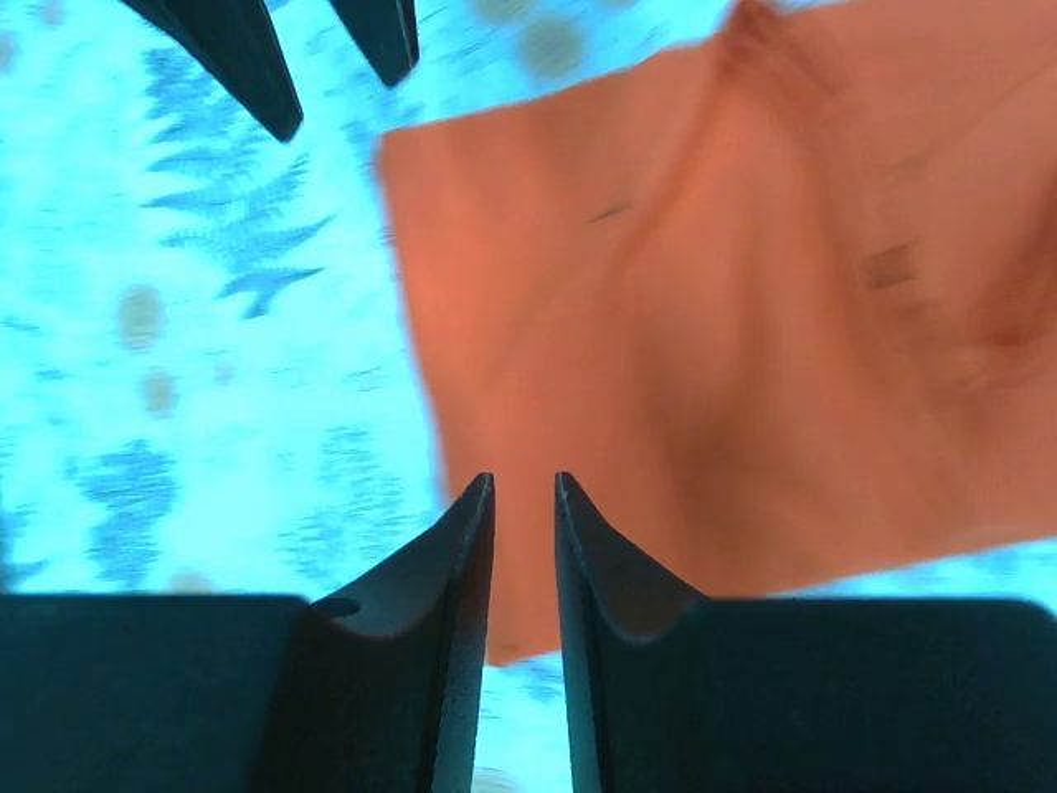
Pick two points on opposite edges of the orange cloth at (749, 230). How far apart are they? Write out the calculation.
Real span ≈ 21.5 cm
Opposite edges: (705, 43), (831, 579)
Span in pixels = √((831 − 705)² + (579 − 43)²) = 551 px
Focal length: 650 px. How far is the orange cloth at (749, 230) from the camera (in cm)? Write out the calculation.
Depth = focal length × real span / span in pixels = 650 × 21.5 / 551 = 25.4 cm
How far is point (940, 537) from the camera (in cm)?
23.6
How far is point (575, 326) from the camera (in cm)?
25.4
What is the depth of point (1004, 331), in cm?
22.8
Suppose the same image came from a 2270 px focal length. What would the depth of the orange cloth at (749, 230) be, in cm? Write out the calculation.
Depth = focal length × real span / span in pixels = 2270 × 21.5 / 551 = 88.6 cm
